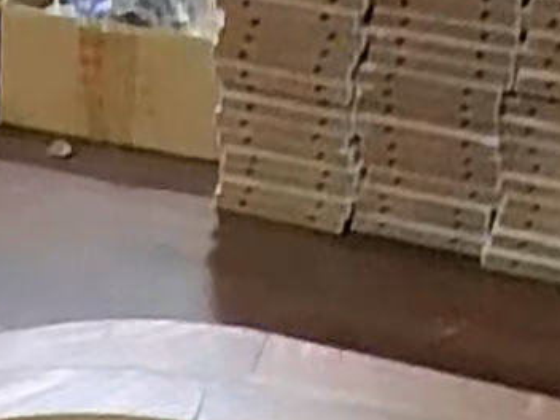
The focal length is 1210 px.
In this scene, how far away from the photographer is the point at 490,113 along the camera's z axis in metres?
0.93

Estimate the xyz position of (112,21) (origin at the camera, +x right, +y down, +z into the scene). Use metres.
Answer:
(-0.153, -0.172, 1.098)

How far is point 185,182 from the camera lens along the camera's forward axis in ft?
3.50

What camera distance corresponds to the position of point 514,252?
97.4 centimetres

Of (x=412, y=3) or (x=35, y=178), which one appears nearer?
(x=412, y=3)

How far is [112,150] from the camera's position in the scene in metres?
1.11

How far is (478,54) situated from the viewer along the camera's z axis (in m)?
0.91

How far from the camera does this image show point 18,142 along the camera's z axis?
44.87 inches

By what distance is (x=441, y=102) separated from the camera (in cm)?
94.0

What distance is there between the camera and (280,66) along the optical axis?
952mm

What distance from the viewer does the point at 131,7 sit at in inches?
42.30

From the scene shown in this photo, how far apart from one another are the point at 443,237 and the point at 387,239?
46mm

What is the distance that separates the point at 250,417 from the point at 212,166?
0.49 meters

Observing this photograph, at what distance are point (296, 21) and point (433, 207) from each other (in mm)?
190

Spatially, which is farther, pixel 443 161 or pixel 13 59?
pixel 13 59

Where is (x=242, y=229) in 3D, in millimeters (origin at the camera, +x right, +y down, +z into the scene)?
(-32, 17, 1024)

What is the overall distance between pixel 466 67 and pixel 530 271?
175 mm

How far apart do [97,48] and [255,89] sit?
192 mm

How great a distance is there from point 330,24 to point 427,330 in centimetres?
24.0

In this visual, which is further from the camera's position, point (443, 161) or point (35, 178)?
point (35, 178)

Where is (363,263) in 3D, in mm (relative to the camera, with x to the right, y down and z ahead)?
(67, 43, 970)
